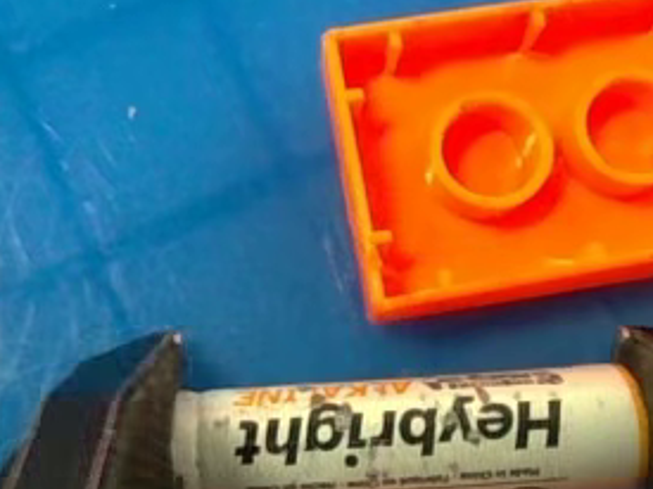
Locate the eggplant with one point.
I don't see any eggplant in this image.
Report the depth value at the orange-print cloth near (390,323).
I can't spot any orange-print cloth.
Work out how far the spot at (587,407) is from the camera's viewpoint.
9.5 cm
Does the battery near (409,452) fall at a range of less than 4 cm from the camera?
no
